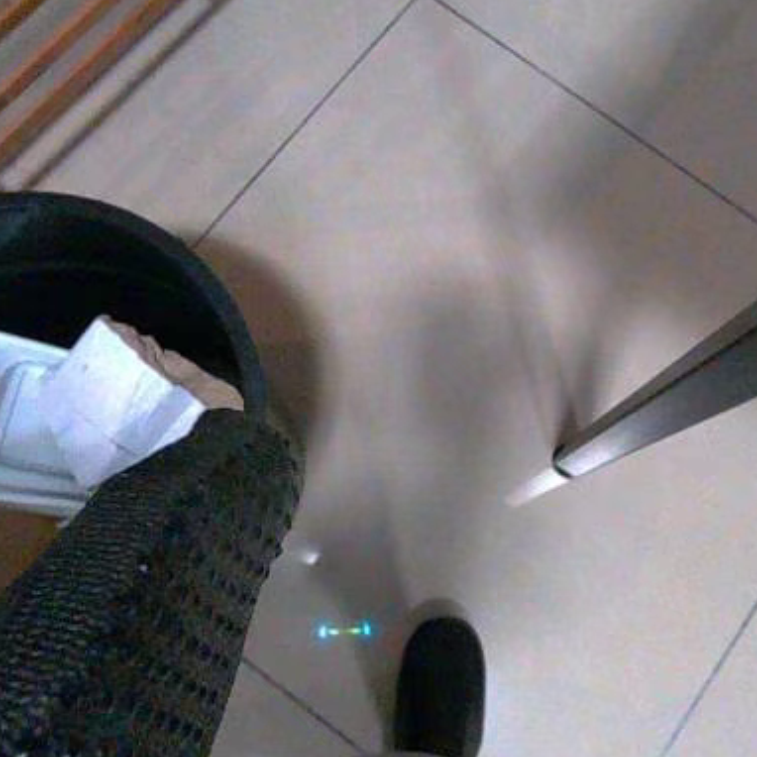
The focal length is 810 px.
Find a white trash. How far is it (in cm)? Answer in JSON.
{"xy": [64, 409], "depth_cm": 53.4}
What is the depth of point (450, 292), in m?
0.702
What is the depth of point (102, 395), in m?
0.531
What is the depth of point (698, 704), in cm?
64.3
